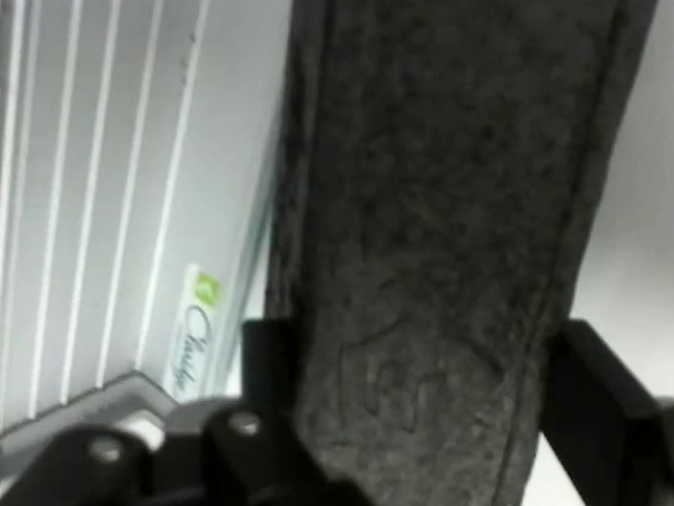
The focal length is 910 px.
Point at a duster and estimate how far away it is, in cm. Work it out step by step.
Location: (450, 201)
Opposite edges: (274, 199), (588, 240)
Apparent span = √((588 - 274)² + (240 - 199)²) = 317 px
Actual span ≈ 5.0 cm
Distance = focal length · actual span / apparent span = 910 · 5.0 / 317 = 14.4 cm
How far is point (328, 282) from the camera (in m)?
0.15
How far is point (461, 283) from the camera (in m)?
0.15
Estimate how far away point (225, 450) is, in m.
0.12
